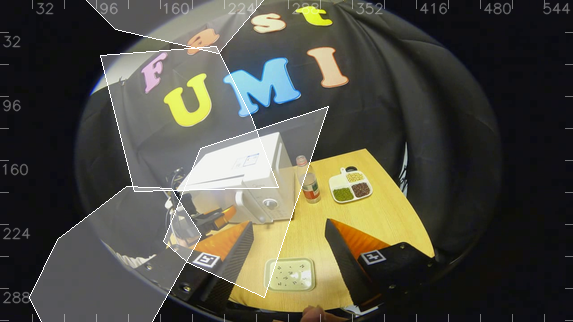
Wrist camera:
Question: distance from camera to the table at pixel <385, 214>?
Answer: 36 centimetres.

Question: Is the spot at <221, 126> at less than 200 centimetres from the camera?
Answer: Yes.

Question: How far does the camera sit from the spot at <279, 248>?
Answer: 38 centimetres.

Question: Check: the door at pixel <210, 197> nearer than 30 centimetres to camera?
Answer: No.

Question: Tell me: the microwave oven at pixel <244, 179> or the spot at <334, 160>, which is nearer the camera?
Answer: The microwave oven at pixel <244, 179>.

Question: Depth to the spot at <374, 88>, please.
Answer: 57 centimetres.

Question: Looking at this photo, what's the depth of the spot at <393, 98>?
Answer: 55 centimetres.

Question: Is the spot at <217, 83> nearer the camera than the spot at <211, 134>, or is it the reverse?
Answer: The spot at <217, 83>.

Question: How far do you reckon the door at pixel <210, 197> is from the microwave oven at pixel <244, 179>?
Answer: 16 centimetres.

